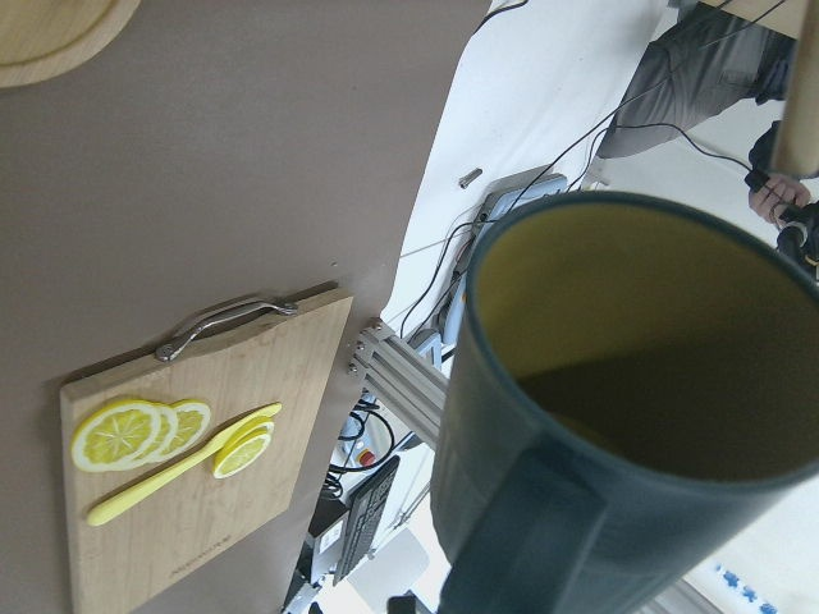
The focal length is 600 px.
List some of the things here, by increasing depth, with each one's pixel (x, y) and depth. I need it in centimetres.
- round wooden plate: [40, 40], 23.8 cm
- lemon slice: [114, 438], 39.0 cm
- lemon slice: [168, 431], 42.8 cm
- yellow knife: [119, 503], 43.7 cm
- lemon slice: [193, 417], 44.8 cm
- wooden cutting board: [118, 566], 50.3 cm
- lemon slice: [229, 461], 51.9 cm
- black keyboard: [367, 502], 133.0 cm

